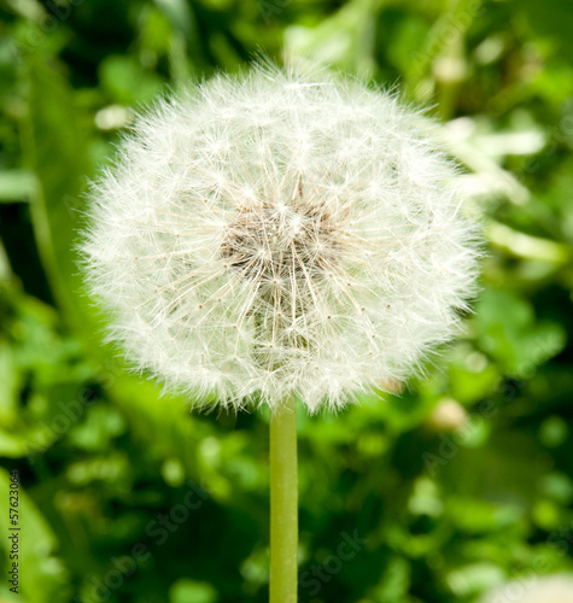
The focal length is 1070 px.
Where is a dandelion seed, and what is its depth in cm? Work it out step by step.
Pixel: (279, 240)
Edges: (87, 236), (474, 244)
Apparent size = sqrt((474 - 87)^2 + (244 - 236)^2) = 387 px
Physical size ≈ 4.8 cm
Depth = focal length * physical size / apparent size = 1070 * 4.8 / 387 = 13.3 cm
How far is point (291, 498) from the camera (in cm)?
12.6
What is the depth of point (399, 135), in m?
0.14
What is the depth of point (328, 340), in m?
0.13
